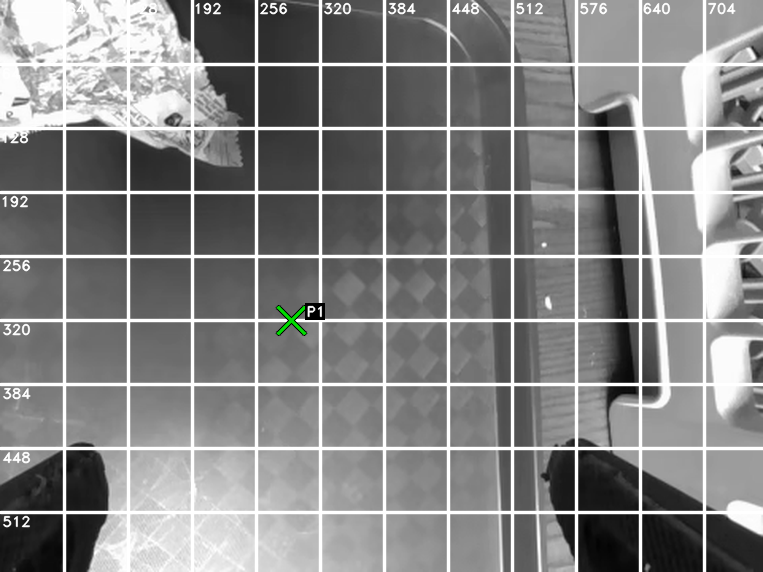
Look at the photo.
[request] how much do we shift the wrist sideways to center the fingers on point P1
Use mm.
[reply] 14 left
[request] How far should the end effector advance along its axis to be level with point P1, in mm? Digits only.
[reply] 125
